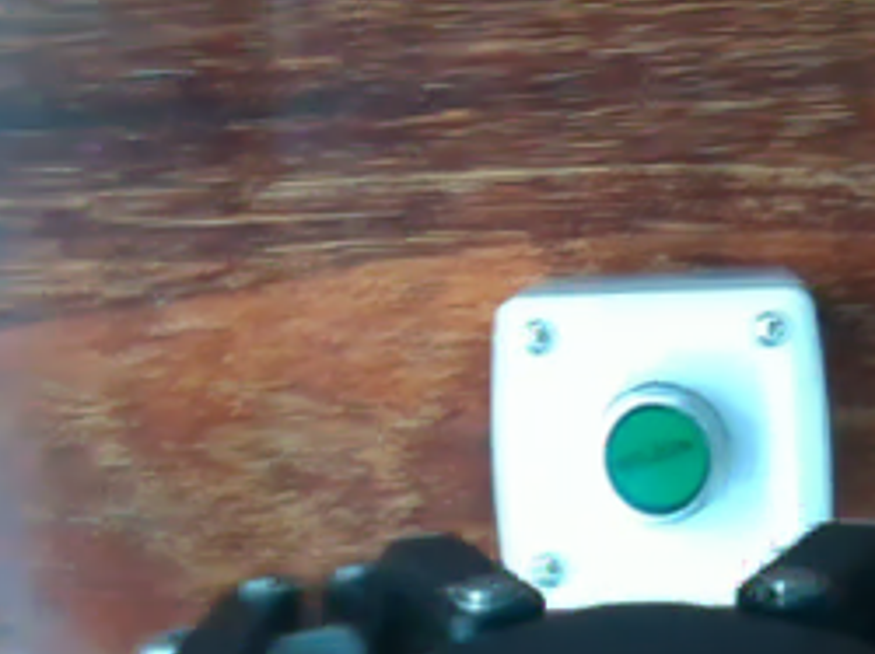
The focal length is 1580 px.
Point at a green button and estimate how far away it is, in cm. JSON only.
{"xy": [652, 445], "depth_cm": 33.7}
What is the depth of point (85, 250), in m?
0.43
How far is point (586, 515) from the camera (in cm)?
34.8
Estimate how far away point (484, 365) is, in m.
0.42
